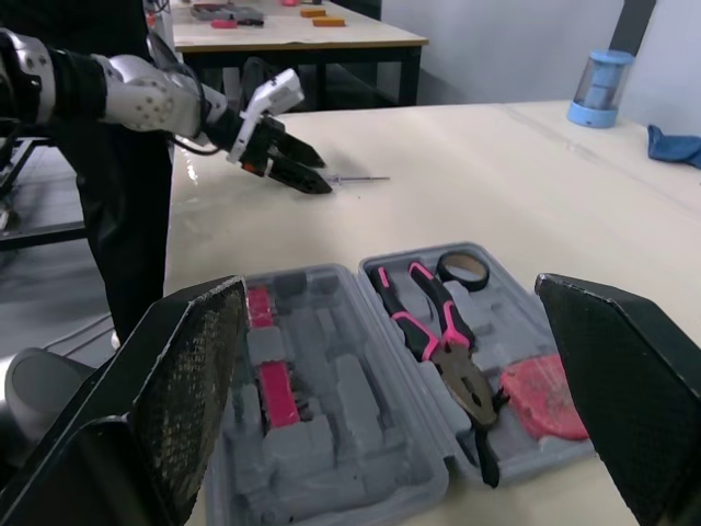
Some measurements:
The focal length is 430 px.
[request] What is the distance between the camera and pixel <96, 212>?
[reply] Around 80.1cm.
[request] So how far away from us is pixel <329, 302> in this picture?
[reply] Maybe 33.7cm.
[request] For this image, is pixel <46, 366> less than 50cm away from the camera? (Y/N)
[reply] Y
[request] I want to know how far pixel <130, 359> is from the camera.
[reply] Roughly 6.1cm from the viewpoint.
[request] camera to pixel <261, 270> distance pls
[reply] Around 38.3cm.
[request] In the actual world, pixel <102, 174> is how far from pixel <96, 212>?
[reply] The distance is about 9.0cm.
